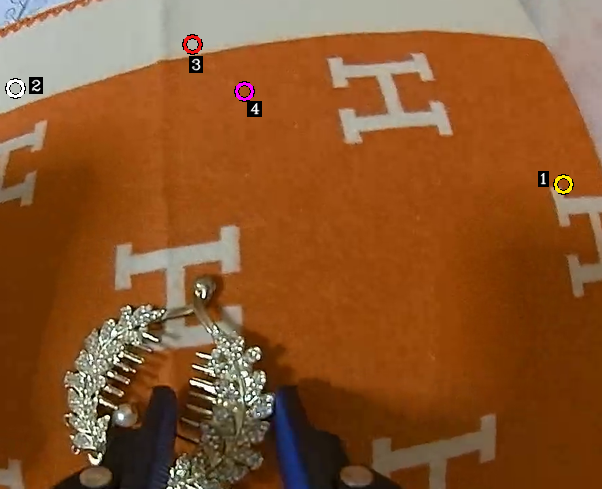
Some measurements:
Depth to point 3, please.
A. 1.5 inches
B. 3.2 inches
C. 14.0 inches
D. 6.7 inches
D. 6.7 inches
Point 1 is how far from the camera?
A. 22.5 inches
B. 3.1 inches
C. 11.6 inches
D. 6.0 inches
D. 6.0 inches
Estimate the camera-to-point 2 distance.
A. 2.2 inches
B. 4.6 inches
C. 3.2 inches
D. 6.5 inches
D. 6.5 inches
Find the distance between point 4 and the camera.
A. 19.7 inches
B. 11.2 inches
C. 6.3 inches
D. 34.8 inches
C. 6.3 inches
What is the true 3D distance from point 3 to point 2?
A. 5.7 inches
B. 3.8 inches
B. 3.8 inches
